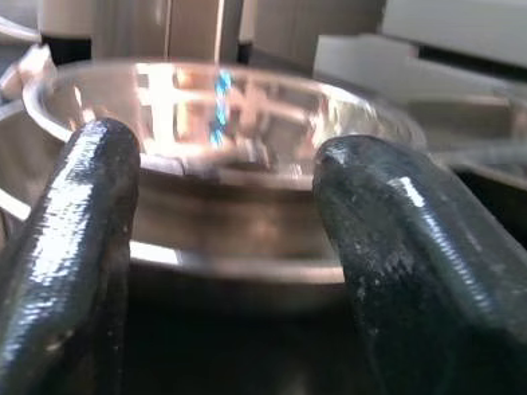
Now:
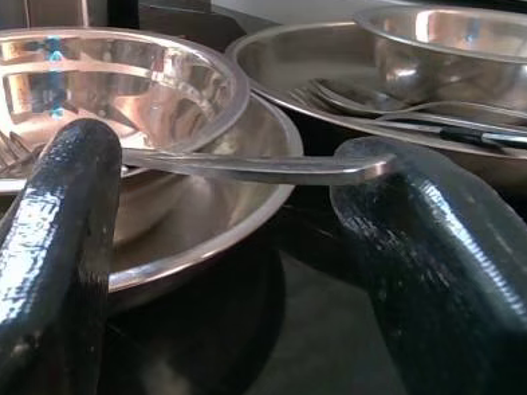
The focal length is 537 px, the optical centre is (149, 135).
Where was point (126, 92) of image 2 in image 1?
[286, 129]
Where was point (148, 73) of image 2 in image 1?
[308, 116]
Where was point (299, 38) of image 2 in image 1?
[429, 106]
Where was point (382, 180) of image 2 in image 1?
on the gripper
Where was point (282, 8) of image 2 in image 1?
[389, 82]
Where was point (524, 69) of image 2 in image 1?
out of view
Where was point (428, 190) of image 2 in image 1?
on the gripper
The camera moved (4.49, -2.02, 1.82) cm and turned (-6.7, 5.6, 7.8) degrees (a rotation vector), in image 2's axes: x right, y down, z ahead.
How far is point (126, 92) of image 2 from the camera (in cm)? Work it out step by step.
Same point in image 1: (286, 129)
Lens distortion: small
Corrected for the turn = (286, 129) rotated by (6.7, -5.6, -7.8) degrees = (226, 52)
Parallax in x = 226 - 126 = 100 px
Pixels from centre = 226 - 149 = 77 px
Depth = (focal length * move right - pixels from centre * move ahead) / parallax = (537 * 4.49 - 77 * 1.82) / 100 = (2411.13 - 140.14) / 100 = 2270.99 / 100 = 22.7 cm
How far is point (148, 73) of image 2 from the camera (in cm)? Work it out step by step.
Same point in image 1: (308, 116)
Lens distortion: small
Corrected for the turn = (308, 116) rotated by (6.7, -5.6, -7.8) degrees = (246, 36)
Parallax in x = 246 - 148 = 98 px
Pixels from centre = 246 - 149 = 97 px
Depth = (focal length * move right - pixels from centre * move ahead) / parallax = (537 * 4.49 - 97 * 1.82) / 98 = (2411.13 - 176.54) / 98 = 2234.59 / 98 = 22.8 cm
